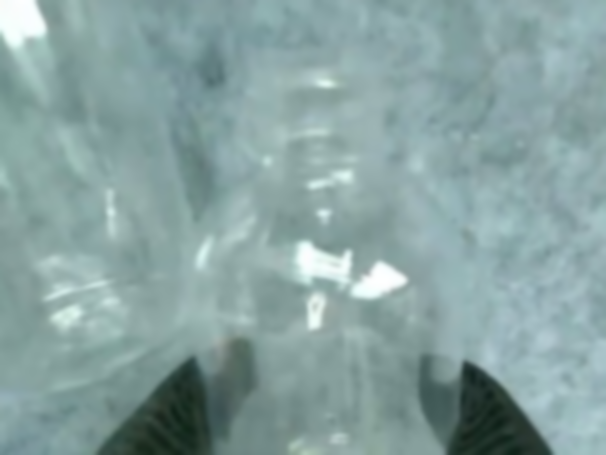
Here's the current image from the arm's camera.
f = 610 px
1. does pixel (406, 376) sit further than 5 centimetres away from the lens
Yes.
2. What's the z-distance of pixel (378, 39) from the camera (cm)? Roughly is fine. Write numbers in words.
Eleven centimetres.
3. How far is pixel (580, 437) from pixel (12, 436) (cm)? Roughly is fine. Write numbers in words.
Twelve centimetres.
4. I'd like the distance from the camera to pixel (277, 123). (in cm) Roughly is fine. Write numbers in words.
Eleven centimetres.
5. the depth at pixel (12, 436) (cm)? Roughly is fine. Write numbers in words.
Fourteen centimetres.
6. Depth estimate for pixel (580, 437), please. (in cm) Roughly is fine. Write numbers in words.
Thirteen centimetres.
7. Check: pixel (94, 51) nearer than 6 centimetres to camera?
No.
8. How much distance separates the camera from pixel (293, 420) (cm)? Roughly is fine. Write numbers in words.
Twelve centimetres.
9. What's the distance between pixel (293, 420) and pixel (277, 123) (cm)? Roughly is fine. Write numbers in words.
Six centimetres.
